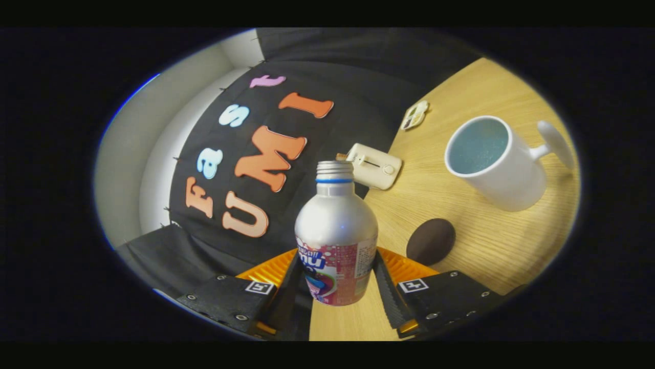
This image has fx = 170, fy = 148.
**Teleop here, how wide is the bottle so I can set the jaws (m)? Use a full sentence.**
To grasp the bottle, the gripper must open about 0.057 meters.

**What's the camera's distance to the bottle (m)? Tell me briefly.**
The depth at the bottle is 0.099 meters.

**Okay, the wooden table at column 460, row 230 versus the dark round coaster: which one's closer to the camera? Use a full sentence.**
For the wooden table versus the dark round coaster, closer to the camera is the wooden table.

